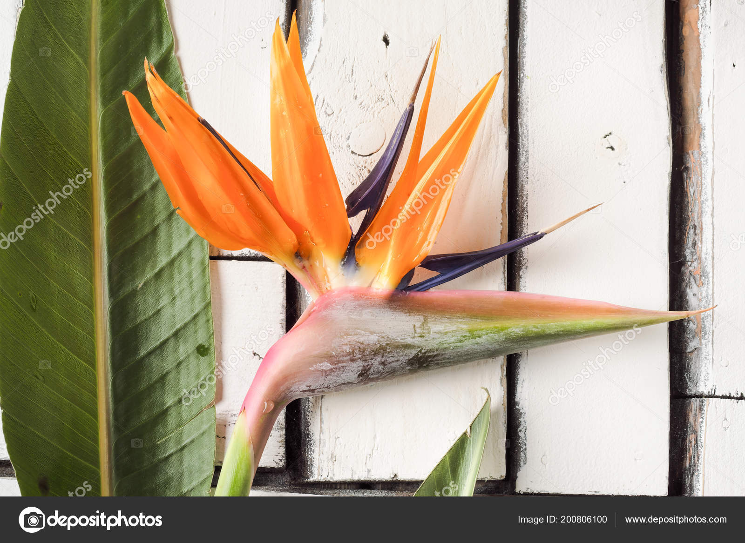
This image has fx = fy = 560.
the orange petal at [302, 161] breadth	2.2 cm
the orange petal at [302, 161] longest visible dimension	9.9 cm
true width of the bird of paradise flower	24.6 cm
